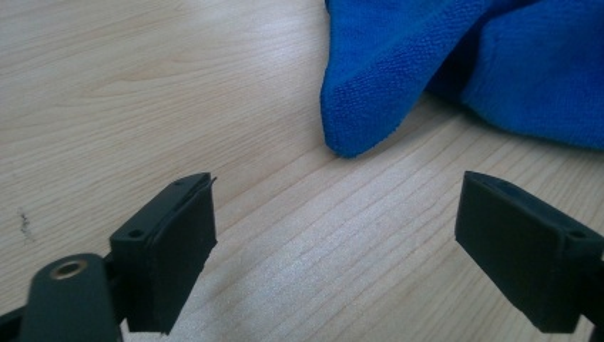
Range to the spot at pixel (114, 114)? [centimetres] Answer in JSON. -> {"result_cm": 16.2}
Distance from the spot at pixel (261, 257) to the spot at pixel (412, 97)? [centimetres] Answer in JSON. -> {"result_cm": 9.7}
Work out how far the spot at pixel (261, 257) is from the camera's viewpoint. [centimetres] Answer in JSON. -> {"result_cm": 12.5}
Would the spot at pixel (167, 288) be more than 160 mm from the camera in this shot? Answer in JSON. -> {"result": false}
